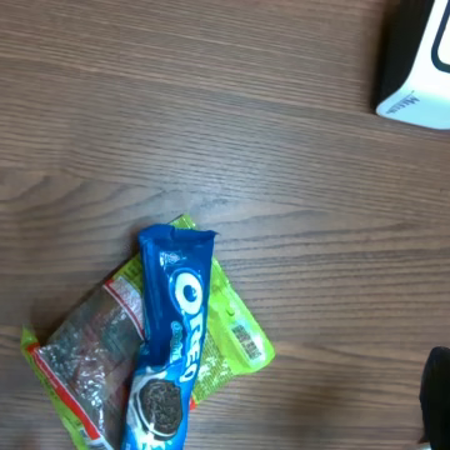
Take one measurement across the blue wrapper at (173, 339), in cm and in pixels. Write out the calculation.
Real size ≈ 4.3 cm
Endpoints: (145, 337), (204, 342)
Size in the image = √((204 − 145)² + (342 − 337)²) = 59 px
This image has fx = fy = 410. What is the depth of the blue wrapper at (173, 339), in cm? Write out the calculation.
Distance from the camera = focal length × real size ÷ size in the image = 410 × 4.3 ÷ 59 = 29.9 cm
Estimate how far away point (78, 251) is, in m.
0.329
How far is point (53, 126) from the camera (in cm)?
32.6
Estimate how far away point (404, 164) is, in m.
0.385
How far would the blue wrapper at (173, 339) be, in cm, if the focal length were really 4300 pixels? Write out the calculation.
Distance from the camera = focal length × real size ÷ size in the image = 4300 × 4.3 ÷ 59 = 313.4 cm
